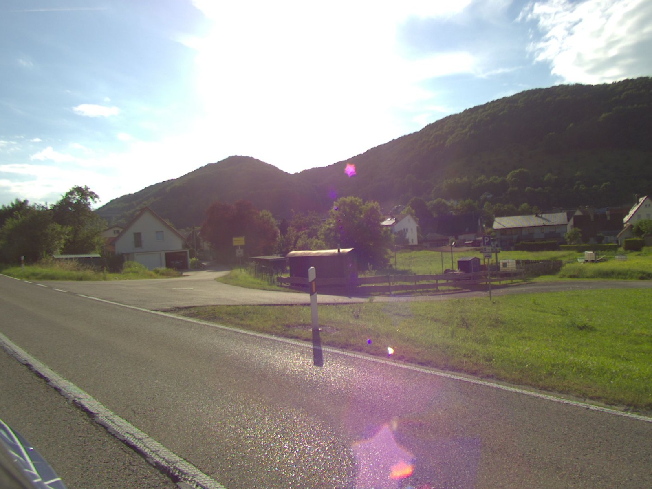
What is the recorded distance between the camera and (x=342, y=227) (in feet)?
152

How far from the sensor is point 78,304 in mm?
11472

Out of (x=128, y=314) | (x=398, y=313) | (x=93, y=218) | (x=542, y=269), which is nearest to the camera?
(x=128, y=314)

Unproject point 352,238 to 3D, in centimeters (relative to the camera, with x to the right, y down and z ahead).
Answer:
(298, -66, 4538)

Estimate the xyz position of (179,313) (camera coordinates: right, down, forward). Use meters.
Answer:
(-3.51, 1.61, 9.94)

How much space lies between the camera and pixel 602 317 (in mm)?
10861

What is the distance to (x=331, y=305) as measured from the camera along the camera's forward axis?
486 inches

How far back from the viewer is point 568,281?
29.3 metres

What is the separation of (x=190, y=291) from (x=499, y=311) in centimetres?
1162

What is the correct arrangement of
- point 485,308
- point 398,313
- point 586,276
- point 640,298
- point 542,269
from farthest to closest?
point 542,269, point 586,276, point 640,298, point 485,308, point 398,313

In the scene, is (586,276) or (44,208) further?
(44,208)

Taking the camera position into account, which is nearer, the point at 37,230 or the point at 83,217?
the point at 37,230

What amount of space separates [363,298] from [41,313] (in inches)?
416

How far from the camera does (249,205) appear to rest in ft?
205

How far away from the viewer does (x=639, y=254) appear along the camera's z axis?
57493 millimetres

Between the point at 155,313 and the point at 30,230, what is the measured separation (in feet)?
107

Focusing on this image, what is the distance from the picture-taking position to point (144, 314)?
9289mm

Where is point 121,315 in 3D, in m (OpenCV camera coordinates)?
(-4.48, 1.52, 9.14)

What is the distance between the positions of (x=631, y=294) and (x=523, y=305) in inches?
328

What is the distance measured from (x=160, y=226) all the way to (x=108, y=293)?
1781 inches

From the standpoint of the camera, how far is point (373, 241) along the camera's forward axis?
48.1 meters

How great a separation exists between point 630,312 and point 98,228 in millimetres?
44660
